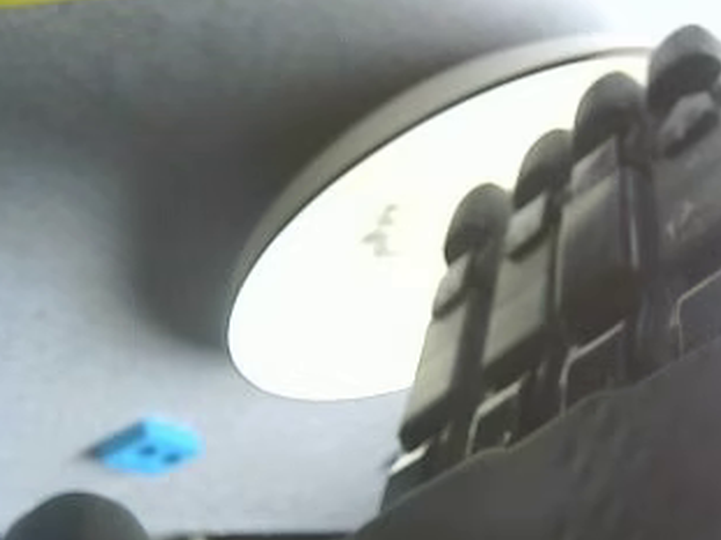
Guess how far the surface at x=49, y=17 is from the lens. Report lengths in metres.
0.16 m
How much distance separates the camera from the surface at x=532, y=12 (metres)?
0.21 m
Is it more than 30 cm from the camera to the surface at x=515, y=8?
No
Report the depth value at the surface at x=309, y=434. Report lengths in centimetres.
43 cm
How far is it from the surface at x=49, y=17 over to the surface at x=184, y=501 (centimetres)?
33 cm
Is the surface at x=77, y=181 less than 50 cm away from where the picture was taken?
Yes
